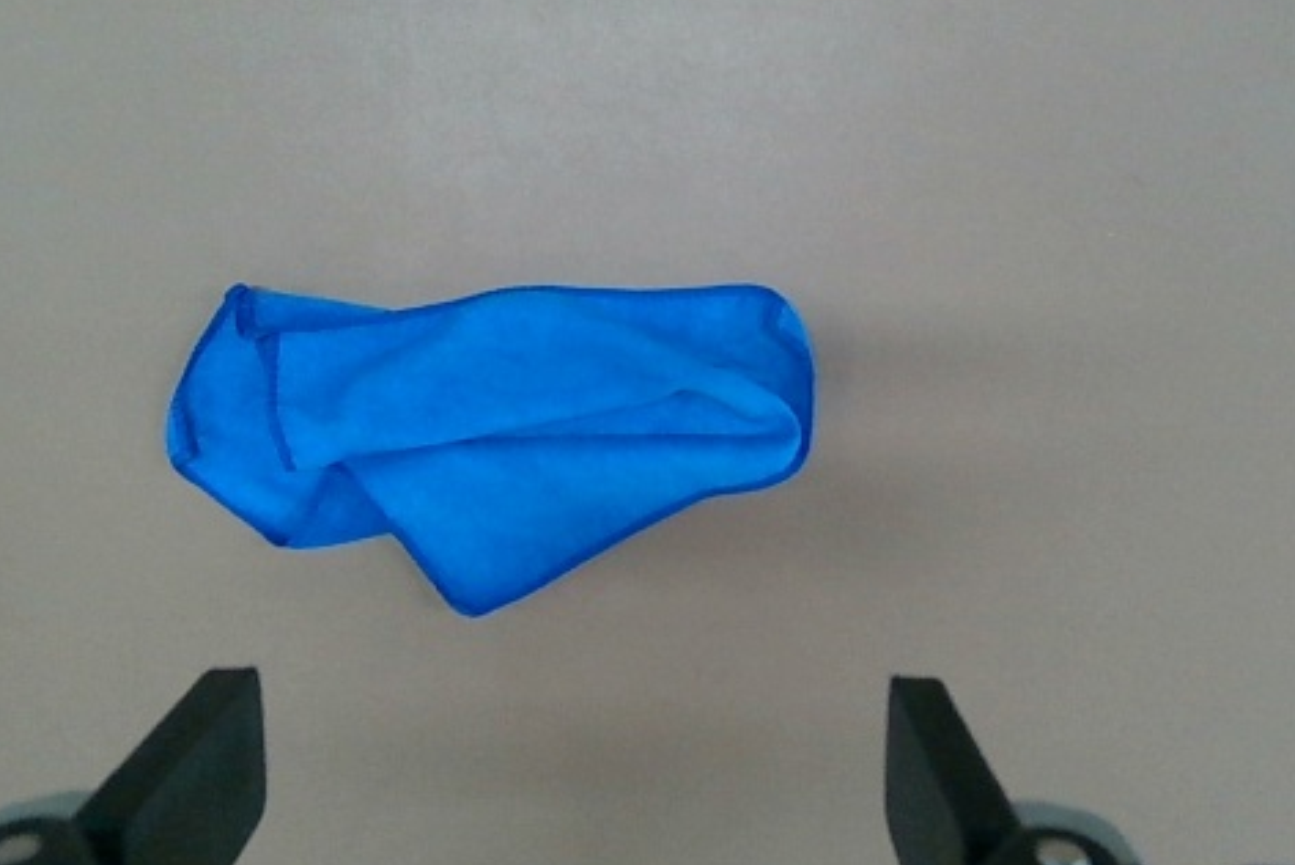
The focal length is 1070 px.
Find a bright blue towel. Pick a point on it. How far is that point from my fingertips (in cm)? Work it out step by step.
Where the fingertips would meet: pixel (584, 698), depth ~ 16.4 cm
Bright blue towel: pixel (511, 429), depth ~ 54.0 cm
Ahead = object depth - fingertip depth = 54.0 - 16.4 = 37.6 cm
Right of the fingertips ~ -6.2 cm
Down from the fingertips ~ 0.0 cm
Distance = sqrt(ahead**2 + right**2 + down**2) = sqrt(37.6**2 + (-6.2)**2 + 0.0**2) = 38.1 cm
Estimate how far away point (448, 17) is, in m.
0.529
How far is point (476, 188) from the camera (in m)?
0.541
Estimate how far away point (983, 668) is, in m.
0.569
